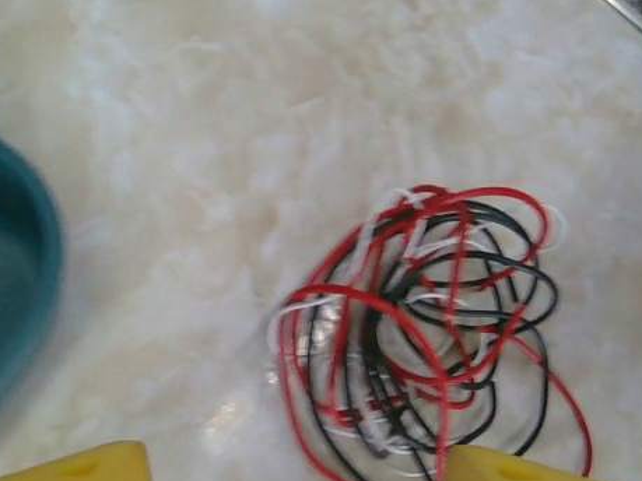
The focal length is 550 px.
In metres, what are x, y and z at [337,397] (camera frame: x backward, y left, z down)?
(-0.246, -0.008, 0.071)

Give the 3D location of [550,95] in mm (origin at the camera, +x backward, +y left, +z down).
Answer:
(-350, -141, -89)

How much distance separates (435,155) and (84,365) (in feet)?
0.69

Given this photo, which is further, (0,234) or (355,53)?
(355,53)

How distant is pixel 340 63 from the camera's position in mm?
319

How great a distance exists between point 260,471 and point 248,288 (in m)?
0.08

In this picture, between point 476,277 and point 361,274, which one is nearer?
point 361,274

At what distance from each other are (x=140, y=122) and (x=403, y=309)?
160 mm

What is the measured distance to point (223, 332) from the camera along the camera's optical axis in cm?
24.8

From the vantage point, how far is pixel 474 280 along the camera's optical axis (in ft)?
0.92

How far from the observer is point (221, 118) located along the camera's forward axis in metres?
0.29

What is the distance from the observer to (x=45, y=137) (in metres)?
0.26

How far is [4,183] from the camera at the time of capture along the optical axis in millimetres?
198

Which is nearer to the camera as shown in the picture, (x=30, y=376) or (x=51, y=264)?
(x=51, y=264)

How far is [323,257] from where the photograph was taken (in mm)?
274

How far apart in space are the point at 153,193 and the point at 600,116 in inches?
10.89

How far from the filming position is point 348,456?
0.24 meters
